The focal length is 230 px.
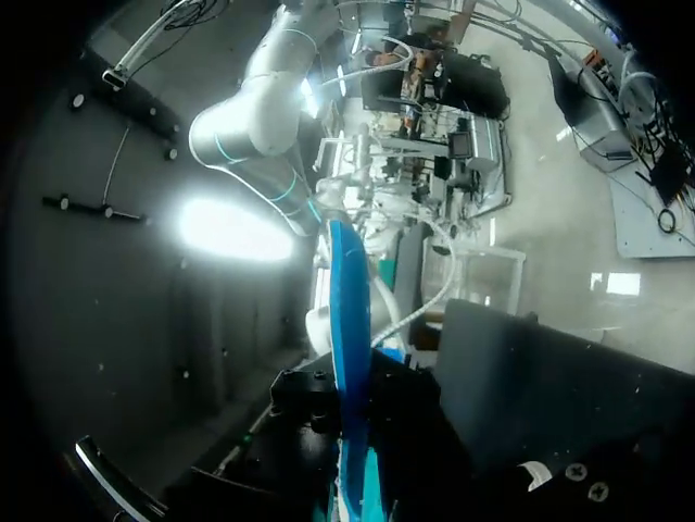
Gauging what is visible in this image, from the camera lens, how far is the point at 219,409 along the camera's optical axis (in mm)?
2859

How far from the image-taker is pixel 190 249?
93.69 inches

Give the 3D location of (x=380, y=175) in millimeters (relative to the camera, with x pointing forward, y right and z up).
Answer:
(3514, 428, 1506)

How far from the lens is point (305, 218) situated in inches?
21.87

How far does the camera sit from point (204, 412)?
2.485 m

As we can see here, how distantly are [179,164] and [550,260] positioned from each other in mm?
3447

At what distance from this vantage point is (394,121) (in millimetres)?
3981

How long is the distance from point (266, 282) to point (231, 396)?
243.3 centimetres

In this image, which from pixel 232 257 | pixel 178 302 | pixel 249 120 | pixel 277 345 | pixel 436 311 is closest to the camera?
pixel 249 120

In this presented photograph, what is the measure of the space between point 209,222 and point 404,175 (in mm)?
2993

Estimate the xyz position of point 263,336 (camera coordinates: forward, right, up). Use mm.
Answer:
(4521, -1956, -1466)

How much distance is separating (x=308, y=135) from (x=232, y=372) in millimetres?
5450

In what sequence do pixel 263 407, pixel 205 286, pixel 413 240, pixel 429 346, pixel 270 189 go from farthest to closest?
pixel 263 407 → pixel 205 286 → pixel 413 240 → pixel 429 346 → pixel 270 189

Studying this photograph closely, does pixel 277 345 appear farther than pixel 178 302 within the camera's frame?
Yes

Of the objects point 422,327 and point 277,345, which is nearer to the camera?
point 422,327

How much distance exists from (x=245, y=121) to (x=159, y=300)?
2.747 m

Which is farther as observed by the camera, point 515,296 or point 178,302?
point 178,302

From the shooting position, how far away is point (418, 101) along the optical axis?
1.480 metres

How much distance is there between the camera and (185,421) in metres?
2.037

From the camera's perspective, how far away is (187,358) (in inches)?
91.63

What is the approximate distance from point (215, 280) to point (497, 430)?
11.483ft

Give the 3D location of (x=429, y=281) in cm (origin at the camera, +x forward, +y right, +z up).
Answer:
(120.8, 41.0, -7.0)

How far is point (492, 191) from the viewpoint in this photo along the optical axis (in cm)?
149.7
